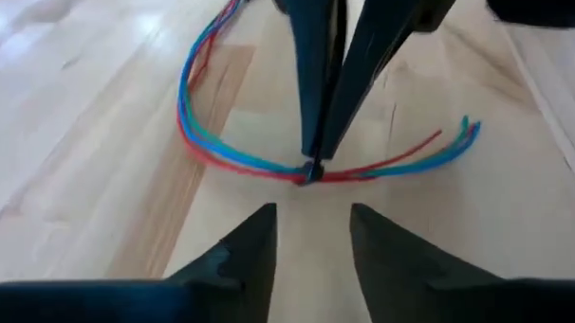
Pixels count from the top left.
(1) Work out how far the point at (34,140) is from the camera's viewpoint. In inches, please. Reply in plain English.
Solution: Looking through the camera, the point at (34,140) is about 7.0 inches away.
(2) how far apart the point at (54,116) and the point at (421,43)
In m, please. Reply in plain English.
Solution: The distance of the point at (54,116) from the point at (421,43) is about 0.258 meters.
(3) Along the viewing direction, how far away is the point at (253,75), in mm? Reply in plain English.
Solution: The point at (253,75) appears at a camera distance of 211 millimeters.
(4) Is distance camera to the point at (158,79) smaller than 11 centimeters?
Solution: No.
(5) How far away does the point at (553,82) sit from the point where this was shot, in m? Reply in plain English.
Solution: Measured from the camera, the point at (553,82) is 0.198 meters away.
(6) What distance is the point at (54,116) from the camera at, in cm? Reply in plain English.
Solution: The camera sees the point at (54,116) at a depth of 19.0 centimeters.
